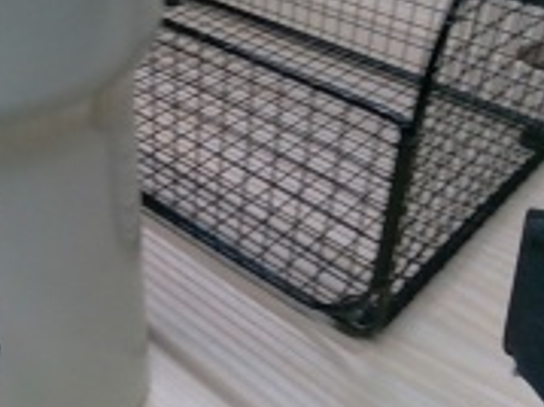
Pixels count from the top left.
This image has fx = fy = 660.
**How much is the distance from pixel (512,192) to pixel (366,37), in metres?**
0.189 metres

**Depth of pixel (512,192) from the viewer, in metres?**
0.354 metres

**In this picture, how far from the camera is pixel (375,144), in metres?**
0.379 metres

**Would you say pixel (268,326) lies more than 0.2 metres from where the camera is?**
yes

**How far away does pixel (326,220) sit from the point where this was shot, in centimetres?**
32.5 centimetres

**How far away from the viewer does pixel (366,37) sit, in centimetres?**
49.4 centimetres

